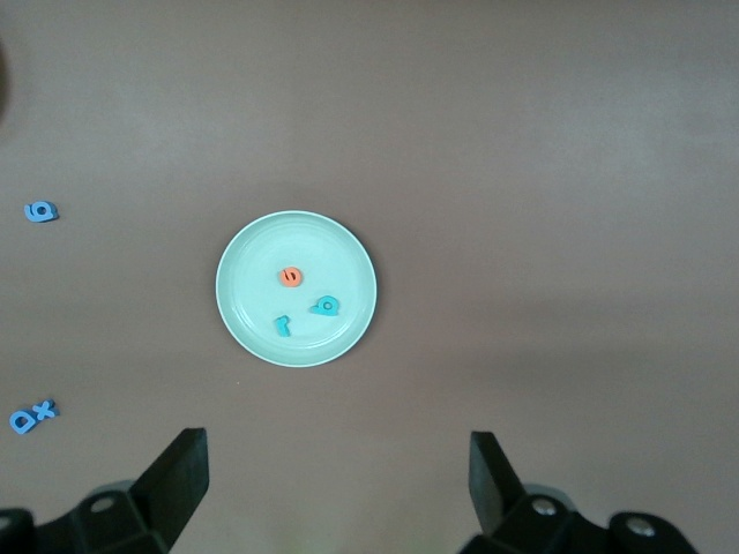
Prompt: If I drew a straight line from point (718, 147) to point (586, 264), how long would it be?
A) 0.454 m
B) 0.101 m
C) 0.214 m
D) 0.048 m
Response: C

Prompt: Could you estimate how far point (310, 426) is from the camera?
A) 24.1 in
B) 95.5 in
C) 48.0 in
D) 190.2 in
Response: A

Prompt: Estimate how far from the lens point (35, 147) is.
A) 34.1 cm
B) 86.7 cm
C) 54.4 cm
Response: C

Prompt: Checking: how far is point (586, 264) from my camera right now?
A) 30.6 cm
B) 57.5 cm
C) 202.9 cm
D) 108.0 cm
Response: B

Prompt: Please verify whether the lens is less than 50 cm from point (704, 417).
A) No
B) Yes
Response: A

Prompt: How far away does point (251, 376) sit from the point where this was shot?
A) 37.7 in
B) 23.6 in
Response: B

